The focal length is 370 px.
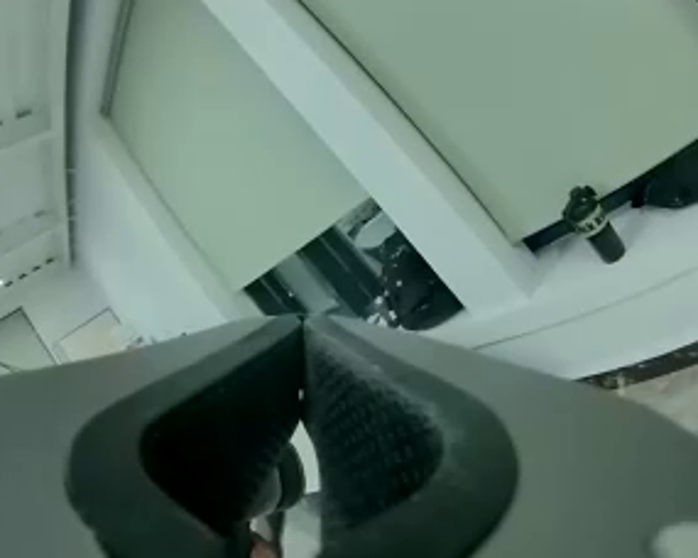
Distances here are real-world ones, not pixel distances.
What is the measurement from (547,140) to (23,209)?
4.09 m

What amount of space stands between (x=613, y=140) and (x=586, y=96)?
12.1 centimetres

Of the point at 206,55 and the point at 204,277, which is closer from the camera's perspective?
the point at 206,55

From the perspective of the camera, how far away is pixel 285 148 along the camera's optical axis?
1.31 metres

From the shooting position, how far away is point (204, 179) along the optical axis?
1.75 meters

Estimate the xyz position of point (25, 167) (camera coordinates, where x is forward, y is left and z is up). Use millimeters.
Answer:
(2282, 2618, 686)

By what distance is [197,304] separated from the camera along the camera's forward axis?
2.35 m

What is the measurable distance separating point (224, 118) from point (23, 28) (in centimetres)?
133.6

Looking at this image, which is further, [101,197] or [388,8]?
[101,197]

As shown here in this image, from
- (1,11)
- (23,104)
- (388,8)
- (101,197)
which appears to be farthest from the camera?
(101,197)

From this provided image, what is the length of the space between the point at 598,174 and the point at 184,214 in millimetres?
2048

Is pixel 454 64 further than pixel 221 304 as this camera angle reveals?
No

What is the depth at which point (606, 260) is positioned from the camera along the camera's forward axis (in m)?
0.83

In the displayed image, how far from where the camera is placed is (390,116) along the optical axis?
92.6 centimetres

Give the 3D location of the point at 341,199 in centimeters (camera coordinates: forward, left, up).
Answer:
(132.4, 2.5, 28.2)

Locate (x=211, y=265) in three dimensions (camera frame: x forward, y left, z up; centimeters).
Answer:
(223.1, 83.6, 5.2)

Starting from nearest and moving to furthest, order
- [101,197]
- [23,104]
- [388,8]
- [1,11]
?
[388,8]
[1,11]
[23,104]
[101,197]

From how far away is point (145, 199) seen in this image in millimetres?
2081

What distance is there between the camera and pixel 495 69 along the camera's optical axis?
746 millimetres

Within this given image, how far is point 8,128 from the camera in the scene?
175.8 centimetres

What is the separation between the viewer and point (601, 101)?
67.4 centimetres

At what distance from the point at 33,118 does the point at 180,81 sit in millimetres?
1479

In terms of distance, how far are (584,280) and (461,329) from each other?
40.8 centimetres
